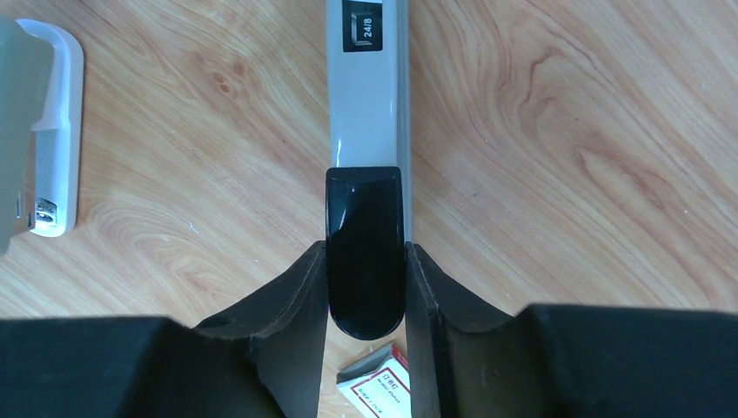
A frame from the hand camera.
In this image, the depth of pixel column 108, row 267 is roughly 8.3 in.
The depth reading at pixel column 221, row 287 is 8.1 in.
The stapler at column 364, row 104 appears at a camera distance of 5.2 in.
